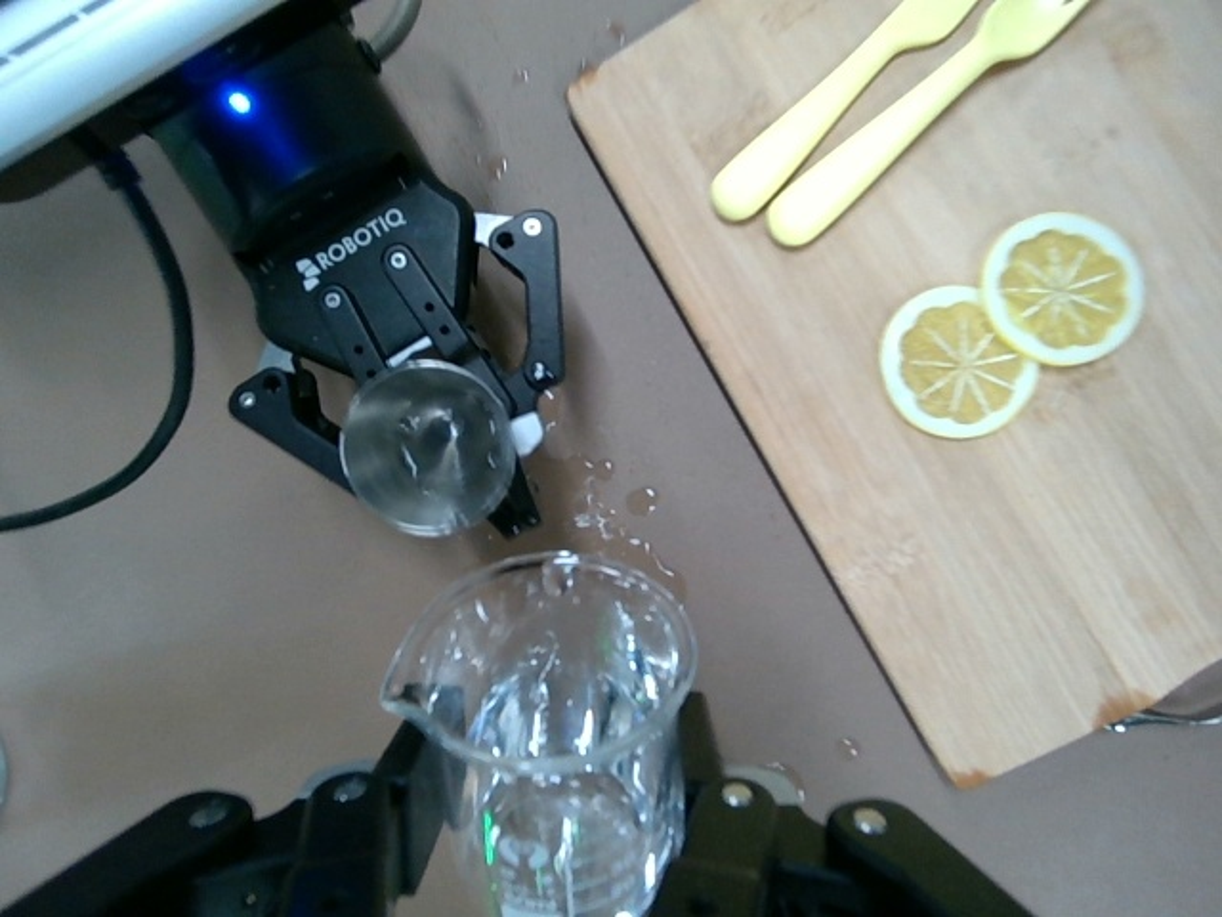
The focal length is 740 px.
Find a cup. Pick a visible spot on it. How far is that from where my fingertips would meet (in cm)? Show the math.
Where the fingertips would meet: pixel (567, 730), depth ≈ 16.4 cm
Cup: pixel (545, 669), depth ≈ 14.9 cm
Forward = object depth − fingertip depth = 14.9 − 16.4 = -1.5 cm
Right of the fingertips ≈ -0.3 cm
Down from the fingertips ≈ -1.8 cm
Distance = √(forward² + right² + down²) = √((-1.5)² + (-0.3)² + (-1.8)²) = 2.4 cm
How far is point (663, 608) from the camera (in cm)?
17.9
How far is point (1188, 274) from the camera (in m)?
0.274
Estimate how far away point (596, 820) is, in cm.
13.0
